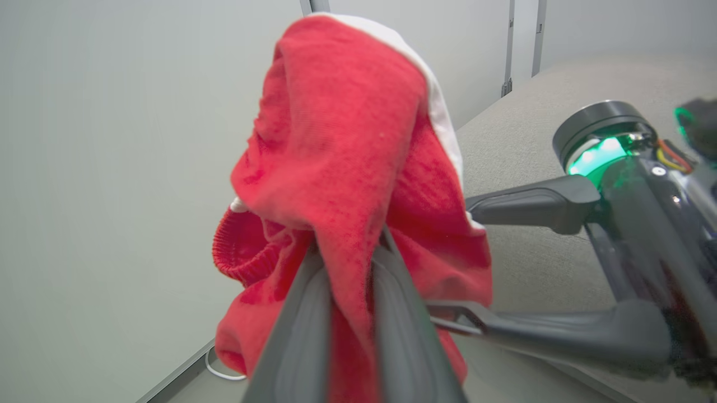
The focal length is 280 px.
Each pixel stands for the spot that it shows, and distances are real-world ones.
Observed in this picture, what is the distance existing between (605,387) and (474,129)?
50.4 cm

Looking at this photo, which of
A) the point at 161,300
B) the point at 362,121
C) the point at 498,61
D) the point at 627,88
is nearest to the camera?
the point at 362,121

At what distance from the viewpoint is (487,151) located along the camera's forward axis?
1.662 feet

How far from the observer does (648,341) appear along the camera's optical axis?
0.244 ft

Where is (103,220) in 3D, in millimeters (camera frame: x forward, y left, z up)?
(427, 416, -47)

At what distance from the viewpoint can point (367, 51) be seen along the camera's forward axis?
86 millimetres

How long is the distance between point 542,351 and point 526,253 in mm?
338

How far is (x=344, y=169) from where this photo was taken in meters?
0.07

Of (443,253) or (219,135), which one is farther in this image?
(219,135)

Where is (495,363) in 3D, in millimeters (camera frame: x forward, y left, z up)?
(525, -270, -339)

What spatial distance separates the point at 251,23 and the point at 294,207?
1.876 ft

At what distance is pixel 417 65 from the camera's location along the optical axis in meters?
0.09

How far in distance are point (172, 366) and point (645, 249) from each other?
783mm

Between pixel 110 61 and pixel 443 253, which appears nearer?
pixel 443 253

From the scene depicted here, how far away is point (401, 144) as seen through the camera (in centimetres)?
8.5

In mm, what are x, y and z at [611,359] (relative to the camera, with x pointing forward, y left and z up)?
(75, -74, -49)

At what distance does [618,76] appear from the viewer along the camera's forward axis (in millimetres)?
657

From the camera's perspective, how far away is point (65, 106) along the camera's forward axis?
1.187 ft

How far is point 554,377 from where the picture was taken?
478 millimetres

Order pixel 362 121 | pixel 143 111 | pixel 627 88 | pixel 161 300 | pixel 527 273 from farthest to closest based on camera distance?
pixel 627 88
pixel 161 300
pixel 143 111
pixel 527 273
pixel 362 121

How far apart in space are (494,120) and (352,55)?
2.053 feet

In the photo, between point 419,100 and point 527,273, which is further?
point 527,273

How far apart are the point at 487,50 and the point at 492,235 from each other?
1.09 m
